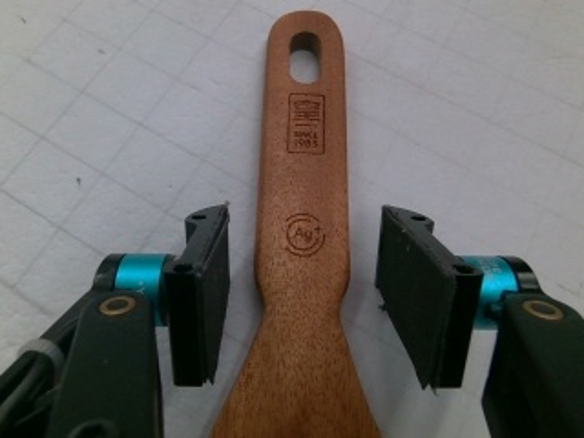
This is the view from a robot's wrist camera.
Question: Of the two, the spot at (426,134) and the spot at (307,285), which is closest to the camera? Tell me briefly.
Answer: The spot at (307,285) is the nearer one.

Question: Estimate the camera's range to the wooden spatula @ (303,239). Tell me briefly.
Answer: It's roughly 104 mm from the lens.

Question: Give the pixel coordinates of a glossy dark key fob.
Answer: The camera can't see the glossy dark key fob from here.

